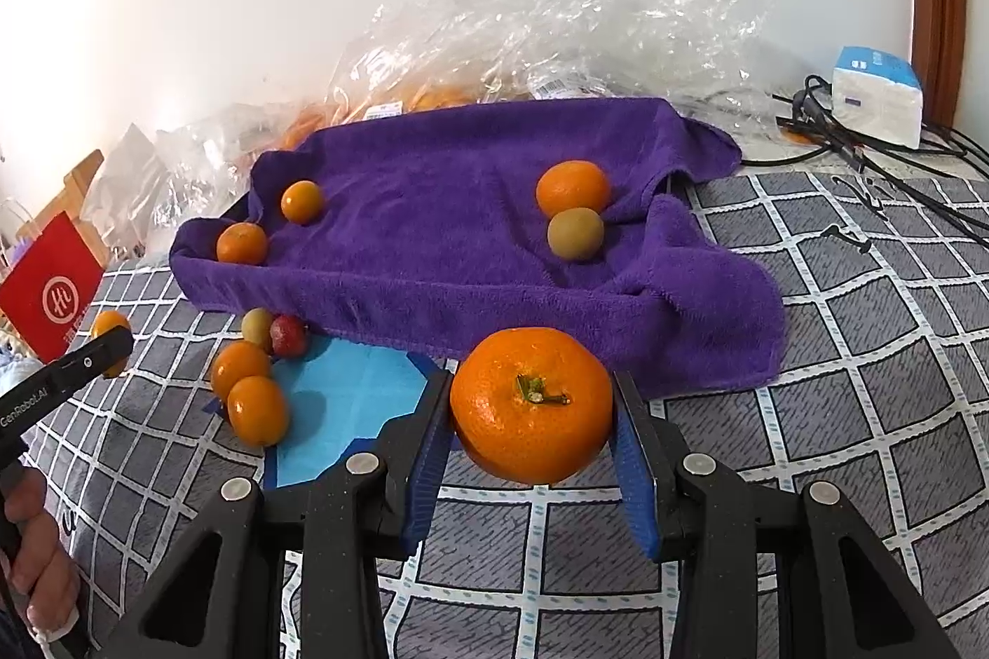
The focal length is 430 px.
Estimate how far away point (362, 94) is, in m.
0.412
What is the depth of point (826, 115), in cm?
29.5
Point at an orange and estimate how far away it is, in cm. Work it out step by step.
Pixel: (531, 394)
Edges: (451, 405), (612, 405)
Apparent span = 612 − 451 = 161 px
Physical span ≈ 3.8 cm
Distance from the camera = focal length × physical span ÷ apparent span = 430 × 3.8 ÷ 161 = 10.1 cm
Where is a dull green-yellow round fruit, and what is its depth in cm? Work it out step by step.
Pixel: (575, 233)
Edges: (547, 234), (603, 234)
Apparent span = 603 − 547 = 56 px
Physical span ≈ 2.7 cm
Distance from the camera = focal length × physical span ÷ apparent span = 430 × 2.7 ÷ 56 = 20.7 cm
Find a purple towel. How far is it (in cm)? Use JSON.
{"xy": [426, 252], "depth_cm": 24.5}
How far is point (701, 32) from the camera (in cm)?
32.8
